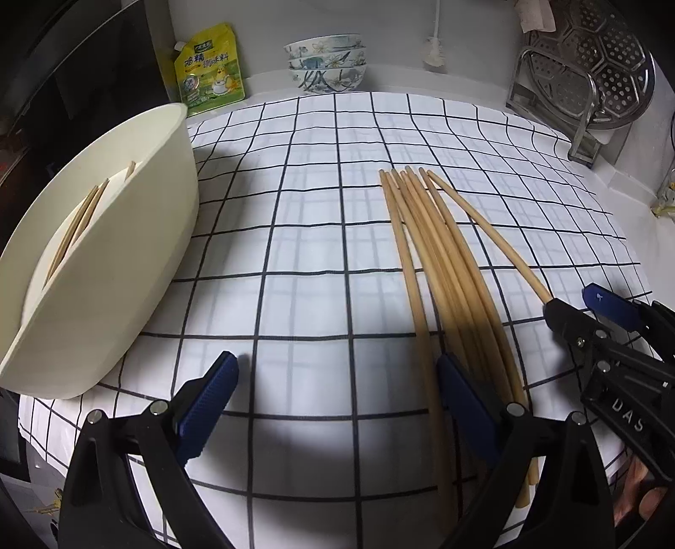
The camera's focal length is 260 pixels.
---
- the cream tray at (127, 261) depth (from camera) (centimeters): 9.2
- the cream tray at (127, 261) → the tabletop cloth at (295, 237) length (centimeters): 10.2
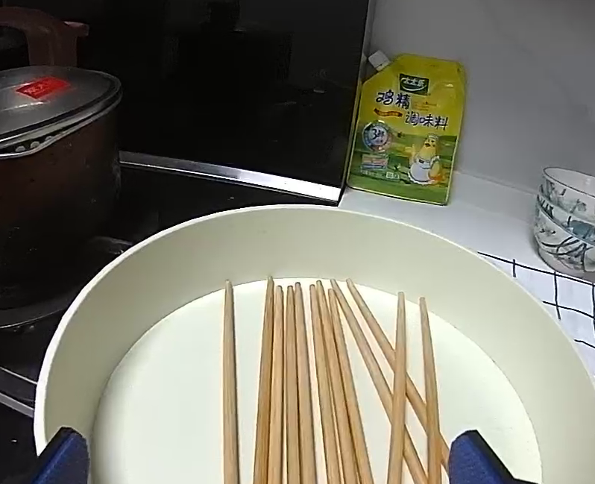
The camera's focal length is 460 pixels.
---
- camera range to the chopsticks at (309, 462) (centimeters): 21.2
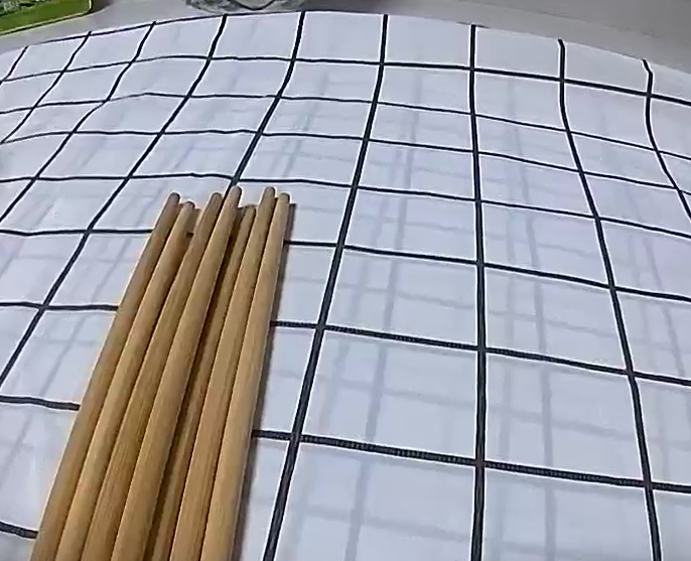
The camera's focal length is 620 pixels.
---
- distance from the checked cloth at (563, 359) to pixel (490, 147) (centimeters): 12.4
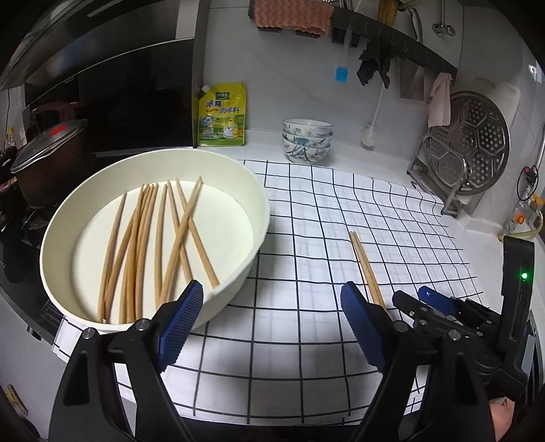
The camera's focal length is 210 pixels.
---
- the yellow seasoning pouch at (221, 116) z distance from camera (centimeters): 47.6
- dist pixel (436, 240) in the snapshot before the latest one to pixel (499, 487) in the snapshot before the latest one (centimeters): 9.7
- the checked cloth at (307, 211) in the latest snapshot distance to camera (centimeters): 34.8
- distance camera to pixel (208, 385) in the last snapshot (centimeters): 14.2
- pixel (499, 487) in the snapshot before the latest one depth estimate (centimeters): 14.2
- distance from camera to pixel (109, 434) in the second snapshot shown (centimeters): 21.3
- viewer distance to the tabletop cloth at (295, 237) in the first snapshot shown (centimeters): 16.1
